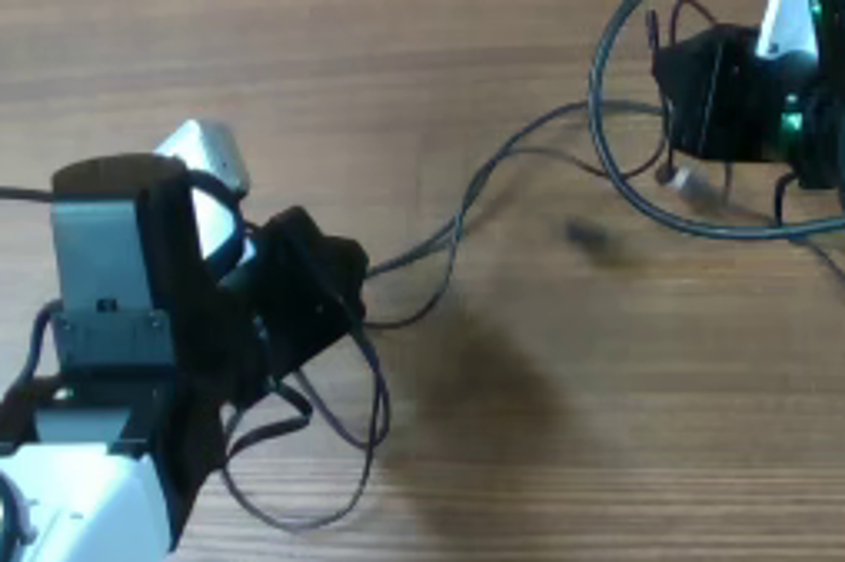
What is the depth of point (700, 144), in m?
0.770
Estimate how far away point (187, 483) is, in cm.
62.2
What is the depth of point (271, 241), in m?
0.748
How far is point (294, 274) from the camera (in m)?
0.750
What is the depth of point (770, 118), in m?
0.761
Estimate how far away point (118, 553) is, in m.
0.566
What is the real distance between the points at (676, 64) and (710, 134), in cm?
9.9
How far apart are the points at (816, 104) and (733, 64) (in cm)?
4.9
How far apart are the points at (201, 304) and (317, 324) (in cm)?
6.4
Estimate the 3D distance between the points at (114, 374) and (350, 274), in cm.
19.7
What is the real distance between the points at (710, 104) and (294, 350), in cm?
24.2
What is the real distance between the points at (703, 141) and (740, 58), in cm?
4.5
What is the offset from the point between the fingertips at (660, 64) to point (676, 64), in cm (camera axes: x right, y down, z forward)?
0.9, 0.2, -0.9
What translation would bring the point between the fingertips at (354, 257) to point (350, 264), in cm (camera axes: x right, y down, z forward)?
0.1, 0.5, -1.7
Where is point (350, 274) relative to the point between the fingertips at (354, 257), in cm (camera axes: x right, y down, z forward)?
0.2, 1.1, -2.4
